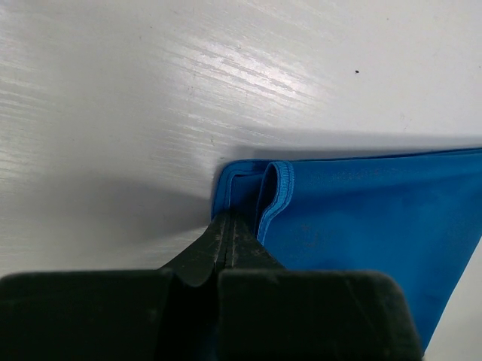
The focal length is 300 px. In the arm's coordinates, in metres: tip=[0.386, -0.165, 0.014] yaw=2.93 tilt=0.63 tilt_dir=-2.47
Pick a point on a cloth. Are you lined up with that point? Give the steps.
Cloth: at (399, 216)
Where the gripper would land if lowered straight down: (228, 213)
Gap right in the image ≈ 0.127 m
Gap up in the image ≈ -0.030 m
Image right, in the arm's axes = (cos(yaw), sin(yaw)) = (cos(2.93), sin(2.93)) = (-0.978, 0.210)
Image up, in the arm's axes = (-sin(yaw), cos(yaw)) = (-0.210, -0.978)
Move = gap right * image right + gap up * image up = 0.127 * (-0.978, 0.210) + (-0.030) * (-0.210, -0.978) = (-0.118, 0.056) m
New position = tip + move = (0.386, -0.165) + (-0.118, 0.056) = (0.268, -0.109) m
Distance to move = sqrt((-0.118)^2 + 0.056^2) = 0.131 m
Lined up (within 0.02 m)? 0.131 >= 0.02, so no
